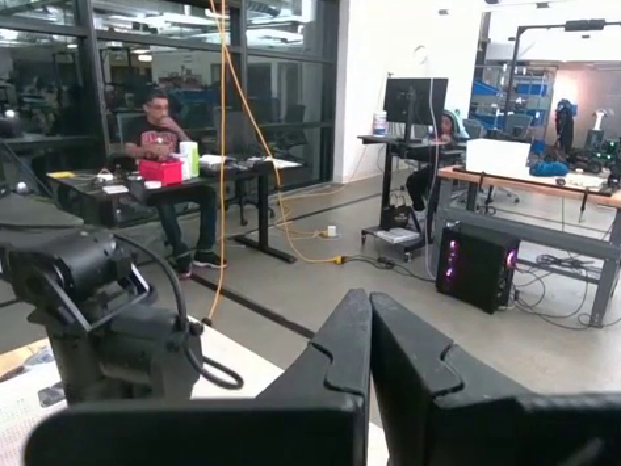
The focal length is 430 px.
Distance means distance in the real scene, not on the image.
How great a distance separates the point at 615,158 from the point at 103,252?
2.999 meters

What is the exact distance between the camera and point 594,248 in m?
2.487

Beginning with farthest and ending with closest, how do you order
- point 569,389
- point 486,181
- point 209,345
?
point 486,181, point 569,389, point 209,345

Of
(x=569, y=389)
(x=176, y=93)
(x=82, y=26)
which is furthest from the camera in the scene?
(x=176, y=93)

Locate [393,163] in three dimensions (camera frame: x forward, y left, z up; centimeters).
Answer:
(366.7, -72.3, 60.4)

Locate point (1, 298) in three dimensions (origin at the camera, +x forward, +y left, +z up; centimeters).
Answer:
(278.0, 194.7, -41.5)

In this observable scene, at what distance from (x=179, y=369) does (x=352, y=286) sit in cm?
269.6

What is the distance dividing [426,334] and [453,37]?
530.1cm

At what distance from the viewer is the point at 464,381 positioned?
6.0 centimetres

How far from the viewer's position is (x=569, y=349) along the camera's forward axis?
2302 millimetres

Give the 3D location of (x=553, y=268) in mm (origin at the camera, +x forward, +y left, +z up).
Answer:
(2756, -1629, -238)

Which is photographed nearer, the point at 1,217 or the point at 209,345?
the point at 209,345

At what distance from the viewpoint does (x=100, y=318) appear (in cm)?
35.6

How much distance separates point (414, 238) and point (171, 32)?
2.709 meters

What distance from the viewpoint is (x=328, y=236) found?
3869 mm

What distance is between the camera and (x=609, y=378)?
2063 millimetres

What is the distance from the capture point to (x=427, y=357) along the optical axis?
0.224 ft

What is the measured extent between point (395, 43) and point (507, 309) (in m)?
3.593

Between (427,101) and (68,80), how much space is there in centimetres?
279.3

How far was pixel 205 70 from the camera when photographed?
12.980 ft

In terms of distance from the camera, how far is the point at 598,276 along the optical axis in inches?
105.83

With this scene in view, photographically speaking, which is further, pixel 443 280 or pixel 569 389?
pixel 443 280

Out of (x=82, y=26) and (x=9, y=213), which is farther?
(x=82, y=26)
